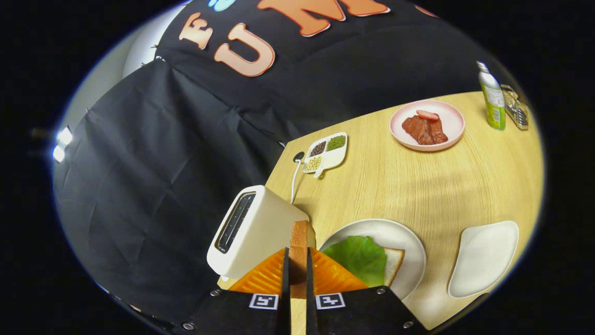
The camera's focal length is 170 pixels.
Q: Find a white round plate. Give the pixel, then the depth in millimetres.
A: (407, 241), 200 mm
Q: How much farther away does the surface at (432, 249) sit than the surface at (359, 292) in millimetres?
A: 110 mm
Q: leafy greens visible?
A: yes
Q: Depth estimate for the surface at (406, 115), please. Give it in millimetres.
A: 398 mm
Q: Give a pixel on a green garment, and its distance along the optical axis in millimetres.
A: not in view
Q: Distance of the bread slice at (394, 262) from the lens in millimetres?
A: 187 mm
